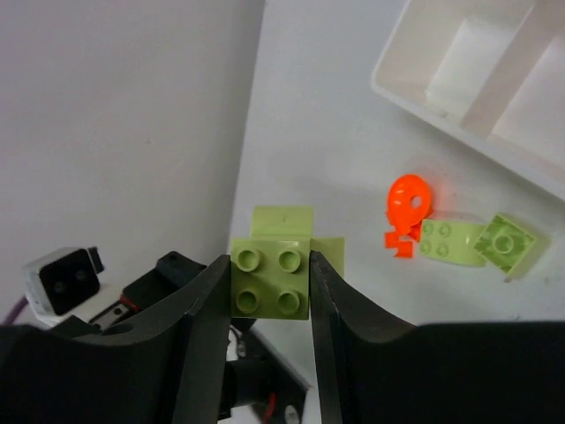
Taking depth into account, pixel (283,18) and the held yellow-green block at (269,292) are 58.0 cm apart.
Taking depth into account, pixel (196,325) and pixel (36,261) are 24.9 cm apart.
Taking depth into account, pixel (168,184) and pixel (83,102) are 20.6 cm apart.
